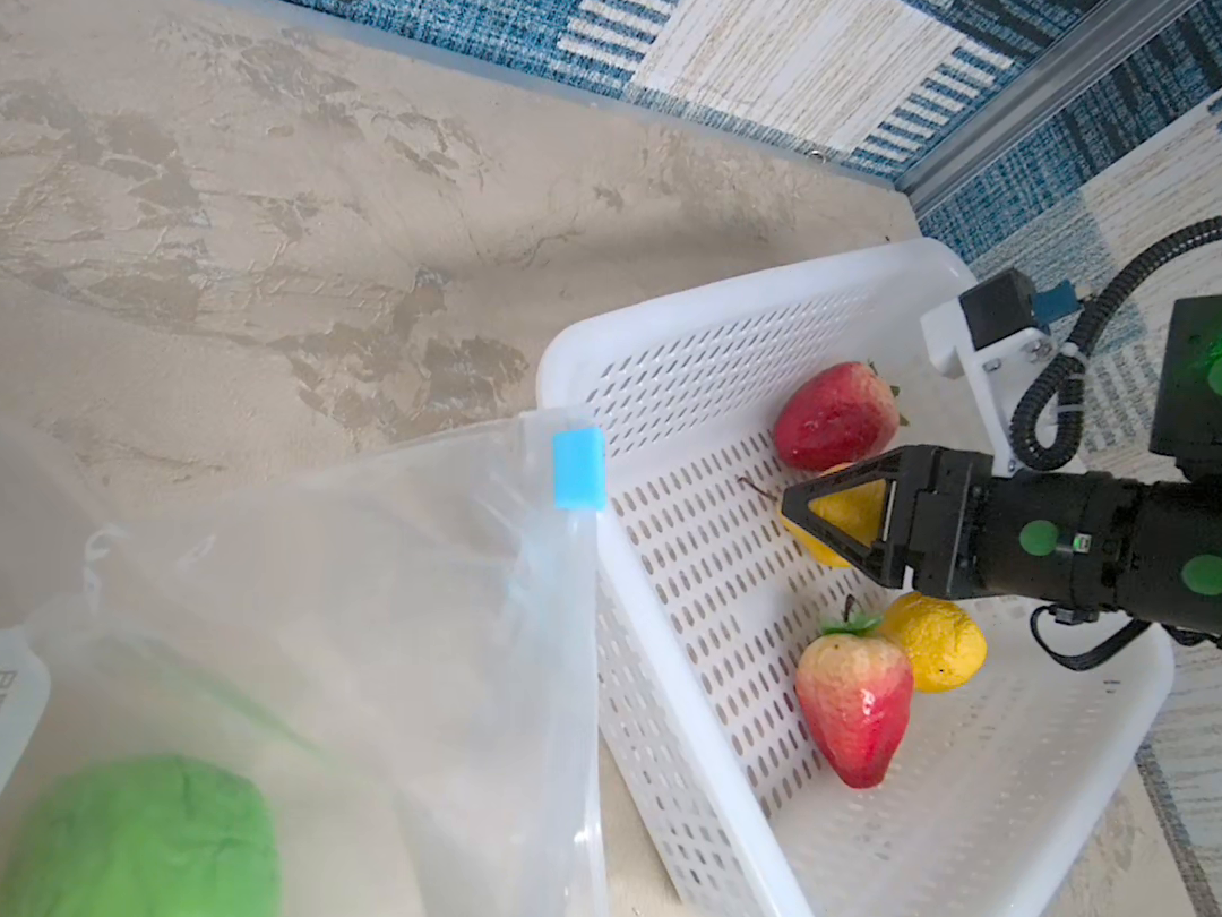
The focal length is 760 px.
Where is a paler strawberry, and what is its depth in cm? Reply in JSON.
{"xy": [855, 708], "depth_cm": 37.5}
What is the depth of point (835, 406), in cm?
44.7
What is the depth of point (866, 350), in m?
0.472
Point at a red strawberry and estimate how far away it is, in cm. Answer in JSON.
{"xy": [834, 418], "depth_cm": 44.7}
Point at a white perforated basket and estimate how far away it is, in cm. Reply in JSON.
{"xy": [725, 298], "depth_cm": 32.3}
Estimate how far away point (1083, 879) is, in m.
0.495
